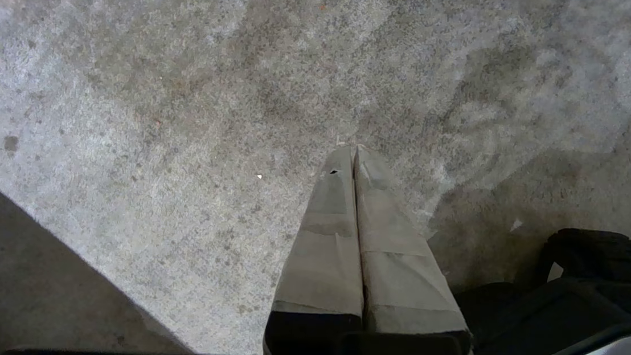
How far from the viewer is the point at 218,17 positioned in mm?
445

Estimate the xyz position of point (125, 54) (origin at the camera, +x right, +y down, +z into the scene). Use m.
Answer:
(-0.239, -0.154, 0.458)

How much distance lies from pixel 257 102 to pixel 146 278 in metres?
0.311

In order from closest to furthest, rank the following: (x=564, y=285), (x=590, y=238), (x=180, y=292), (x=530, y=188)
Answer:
(x=564, y=285), (x=590, y=238), (x=530, y=188), (x=180, y=292)

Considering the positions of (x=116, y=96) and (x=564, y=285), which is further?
(x=116, y=96)

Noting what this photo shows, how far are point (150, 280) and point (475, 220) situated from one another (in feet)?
1.568

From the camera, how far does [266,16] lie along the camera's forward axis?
0.443 metres

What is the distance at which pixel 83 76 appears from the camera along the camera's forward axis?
46.7cm

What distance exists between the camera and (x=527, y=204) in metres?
0.499

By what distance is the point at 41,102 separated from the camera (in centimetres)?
47.8

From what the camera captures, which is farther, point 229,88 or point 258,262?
point 258,262

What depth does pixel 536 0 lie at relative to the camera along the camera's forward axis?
0.430 m

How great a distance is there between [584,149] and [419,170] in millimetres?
216

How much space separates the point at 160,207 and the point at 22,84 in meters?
0.233

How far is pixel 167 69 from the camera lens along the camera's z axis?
18.19 inches

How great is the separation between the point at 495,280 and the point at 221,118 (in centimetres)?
44.9

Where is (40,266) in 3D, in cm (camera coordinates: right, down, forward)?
(-40.8, 13.3, 54.2)

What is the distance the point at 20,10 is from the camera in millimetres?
448

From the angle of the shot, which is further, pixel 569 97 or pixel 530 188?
pixel 530 188

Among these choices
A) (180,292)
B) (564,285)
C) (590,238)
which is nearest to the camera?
(564,285)

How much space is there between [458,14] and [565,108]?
0.604 feet

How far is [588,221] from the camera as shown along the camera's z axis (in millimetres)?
504

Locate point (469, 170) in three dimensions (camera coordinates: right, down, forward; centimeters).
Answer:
(20.5, -1.0, 48.8)
